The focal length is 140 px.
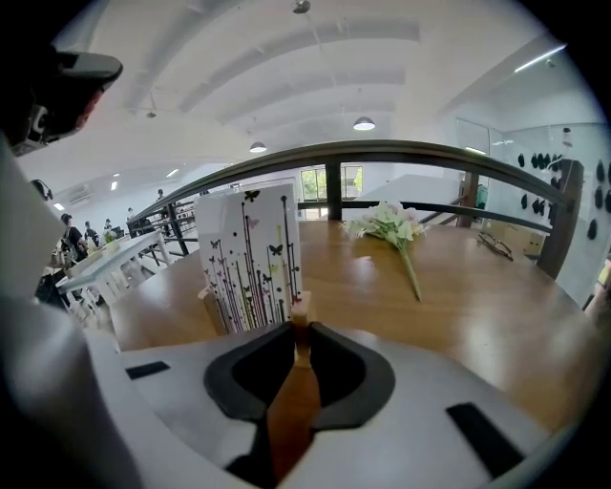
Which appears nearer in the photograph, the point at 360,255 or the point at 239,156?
the point at 360,255

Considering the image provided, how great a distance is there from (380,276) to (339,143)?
1.593 ft

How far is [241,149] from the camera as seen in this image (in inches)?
179.08

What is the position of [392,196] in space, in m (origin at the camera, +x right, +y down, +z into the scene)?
(1.126, -0.666, 1.623)

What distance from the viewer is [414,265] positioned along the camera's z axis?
0.702ft

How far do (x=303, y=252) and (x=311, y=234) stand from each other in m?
0.11

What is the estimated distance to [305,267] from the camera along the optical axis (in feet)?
0.83

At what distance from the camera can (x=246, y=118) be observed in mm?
3607

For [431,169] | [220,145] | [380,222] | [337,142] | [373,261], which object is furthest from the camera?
[220,145]

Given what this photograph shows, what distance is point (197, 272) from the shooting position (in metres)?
0.28

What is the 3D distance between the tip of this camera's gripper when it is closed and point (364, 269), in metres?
0.16

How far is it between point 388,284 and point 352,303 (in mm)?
65

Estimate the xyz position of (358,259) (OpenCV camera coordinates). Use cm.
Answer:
(9.9, 2.0, 25.6)

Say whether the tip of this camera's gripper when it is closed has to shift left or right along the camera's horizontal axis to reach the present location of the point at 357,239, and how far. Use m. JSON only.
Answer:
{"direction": "right", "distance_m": 0.136}

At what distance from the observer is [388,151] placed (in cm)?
40.1

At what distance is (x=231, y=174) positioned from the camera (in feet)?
2.07

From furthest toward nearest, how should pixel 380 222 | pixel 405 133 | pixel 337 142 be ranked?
pixel 405 133 > pixel 337 142 > pixel 380 222

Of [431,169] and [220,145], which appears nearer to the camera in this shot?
[431,169]

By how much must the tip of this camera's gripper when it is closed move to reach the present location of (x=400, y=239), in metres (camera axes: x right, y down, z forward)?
(0.199, -0.071, 0.152)

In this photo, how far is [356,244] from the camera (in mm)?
317

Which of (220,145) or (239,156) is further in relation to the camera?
(239,156)

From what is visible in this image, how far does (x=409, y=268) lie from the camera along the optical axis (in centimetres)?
19.5

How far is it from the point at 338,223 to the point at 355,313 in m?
0.37

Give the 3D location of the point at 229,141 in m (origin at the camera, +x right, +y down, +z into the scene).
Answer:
(-2.640, -3.738, 4.049)

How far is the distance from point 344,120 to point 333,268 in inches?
247.74

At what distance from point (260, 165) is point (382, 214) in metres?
0.54
